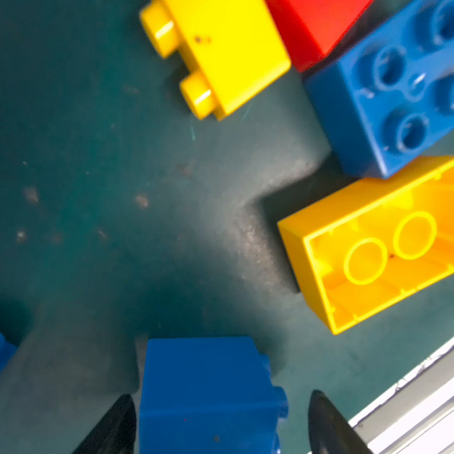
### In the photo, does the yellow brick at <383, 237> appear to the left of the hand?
No

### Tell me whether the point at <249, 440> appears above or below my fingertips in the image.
Below

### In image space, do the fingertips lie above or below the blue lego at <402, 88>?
Below

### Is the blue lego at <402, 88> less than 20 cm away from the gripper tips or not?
Yes

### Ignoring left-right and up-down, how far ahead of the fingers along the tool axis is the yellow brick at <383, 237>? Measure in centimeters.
1.5

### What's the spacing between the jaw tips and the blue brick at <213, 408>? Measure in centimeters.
2.1

